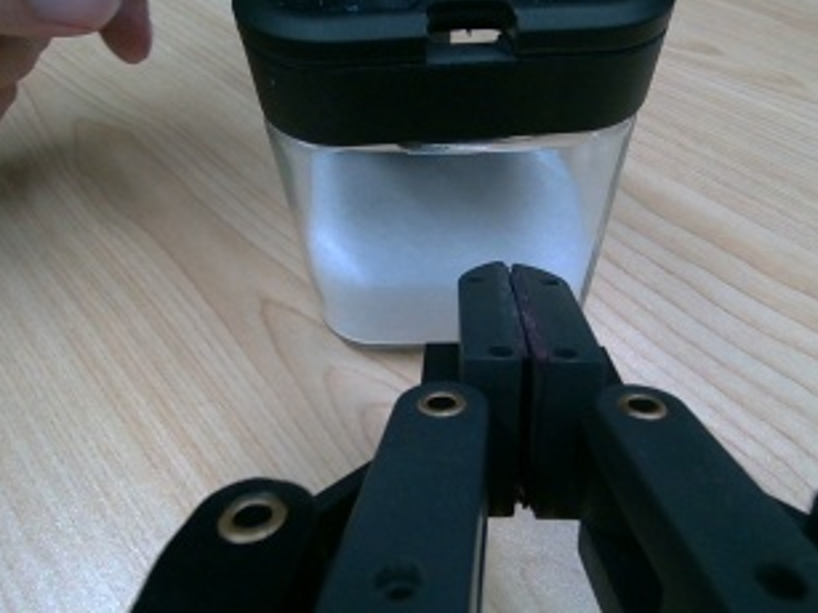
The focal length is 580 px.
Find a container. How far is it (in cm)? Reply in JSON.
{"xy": [451, 86], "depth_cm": 9.1}
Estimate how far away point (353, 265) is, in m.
0.129
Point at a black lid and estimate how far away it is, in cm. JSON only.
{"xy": [369, 75], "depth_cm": 8.9}
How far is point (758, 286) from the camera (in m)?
0.167
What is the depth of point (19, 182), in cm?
19.6
